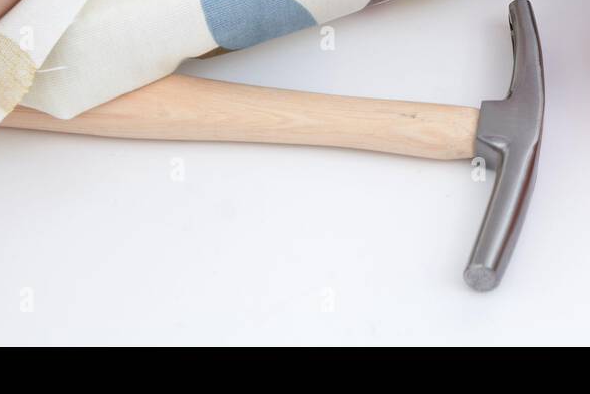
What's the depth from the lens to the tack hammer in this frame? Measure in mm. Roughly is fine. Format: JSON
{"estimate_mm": 783}
